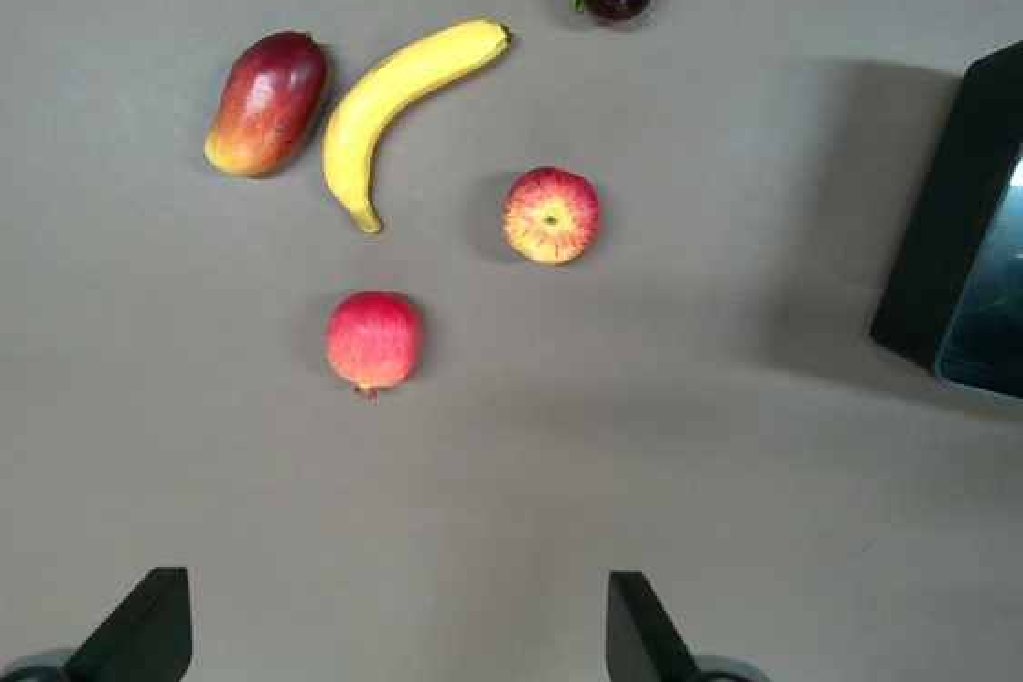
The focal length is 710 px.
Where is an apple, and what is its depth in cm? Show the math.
Pixel: (548, 214)
Edges: (506, 201), (597, 232)
Apparent span = √((597 − 506)² + (232 − 201)²) = 96 px
True span ≈ 7.2 cm
Distance from the camera = focal length × true span ÷ apparent span = 710 × 7.2 ÷ 96 = 53.2 cm
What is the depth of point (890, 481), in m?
0.62
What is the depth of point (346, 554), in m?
0.66
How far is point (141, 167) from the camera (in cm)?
59.4
